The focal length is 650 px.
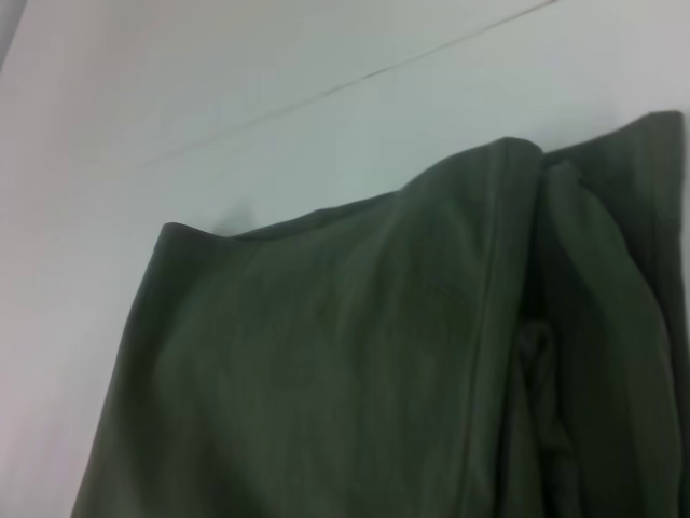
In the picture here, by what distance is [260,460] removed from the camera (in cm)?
24.7

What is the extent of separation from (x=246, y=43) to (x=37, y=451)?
303 millimetres

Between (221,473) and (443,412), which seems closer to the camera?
(443,412)

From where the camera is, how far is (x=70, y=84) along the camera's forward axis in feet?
2.08

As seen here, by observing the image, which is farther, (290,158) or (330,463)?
(290,158)

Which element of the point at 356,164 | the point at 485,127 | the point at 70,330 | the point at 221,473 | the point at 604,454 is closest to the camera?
the point at 604,454

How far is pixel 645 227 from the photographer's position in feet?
0.74

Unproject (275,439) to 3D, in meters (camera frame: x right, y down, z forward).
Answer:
(-0.028, 0.067, 0.246)

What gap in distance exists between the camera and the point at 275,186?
1.229ft

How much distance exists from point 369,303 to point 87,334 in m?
0.27

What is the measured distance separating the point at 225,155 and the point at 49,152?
268mm

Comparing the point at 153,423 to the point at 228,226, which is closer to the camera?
the point at 153,423

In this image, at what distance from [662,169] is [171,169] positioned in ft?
1.06

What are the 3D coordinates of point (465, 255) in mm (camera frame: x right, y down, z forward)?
(39, -2, 225)

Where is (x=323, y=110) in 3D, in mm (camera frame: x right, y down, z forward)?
(-16, -87, 375)

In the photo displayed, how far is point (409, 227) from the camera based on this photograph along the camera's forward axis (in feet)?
0.81

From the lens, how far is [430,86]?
329mm

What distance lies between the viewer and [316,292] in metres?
0.27

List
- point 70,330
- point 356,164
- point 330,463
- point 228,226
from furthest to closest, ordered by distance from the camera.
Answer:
point 70,330, point 228,226, point 356,164, point 330,463

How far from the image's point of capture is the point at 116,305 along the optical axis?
1.406ft

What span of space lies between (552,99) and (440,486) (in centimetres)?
17.1

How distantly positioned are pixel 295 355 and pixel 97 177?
336 mm

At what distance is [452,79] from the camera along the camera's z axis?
12.65 inches
